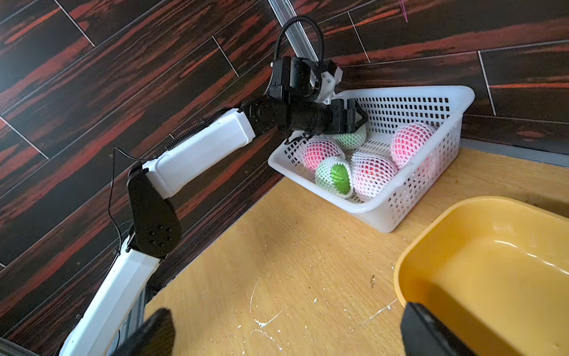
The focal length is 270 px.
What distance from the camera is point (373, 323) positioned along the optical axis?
0.349 m

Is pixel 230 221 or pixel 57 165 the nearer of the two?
pixel 57 165

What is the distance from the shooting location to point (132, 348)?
0.079 metres

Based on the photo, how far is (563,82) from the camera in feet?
1.042

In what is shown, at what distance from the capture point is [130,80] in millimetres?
613

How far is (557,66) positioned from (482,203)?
17.8 cm

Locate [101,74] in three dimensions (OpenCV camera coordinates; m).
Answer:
(-0.415, -0.219, 0.589)

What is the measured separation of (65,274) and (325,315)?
672mm

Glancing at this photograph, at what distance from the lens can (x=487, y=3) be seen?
0.322 metres

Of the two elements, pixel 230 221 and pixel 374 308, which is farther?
pixel 230 221

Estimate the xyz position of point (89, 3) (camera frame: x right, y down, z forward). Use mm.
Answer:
(-416, -347, 548)

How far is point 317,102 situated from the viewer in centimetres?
54.1

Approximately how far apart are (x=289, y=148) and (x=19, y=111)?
0.582m

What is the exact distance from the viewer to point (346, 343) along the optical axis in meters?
0.352

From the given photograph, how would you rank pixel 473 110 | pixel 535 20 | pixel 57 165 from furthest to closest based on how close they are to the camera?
pixel 57 165
pixel 473 110
pixel 535 20

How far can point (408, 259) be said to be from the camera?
1.037ft

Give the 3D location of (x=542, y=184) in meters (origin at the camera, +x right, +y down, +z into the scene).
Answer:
(0.341, 0.008, 0.350)

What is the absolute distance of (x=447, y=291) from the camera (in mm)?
321

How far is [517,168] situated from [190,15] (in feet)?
2.335

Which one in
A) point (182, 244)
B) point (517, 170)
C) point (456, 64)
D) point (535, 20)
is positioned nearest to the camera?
point (535, 20)

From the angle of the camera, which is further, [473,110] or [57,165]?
[57,165]

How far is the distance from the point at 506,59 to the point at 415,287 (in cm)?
30.5

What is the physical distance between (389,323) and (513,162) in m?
0.289
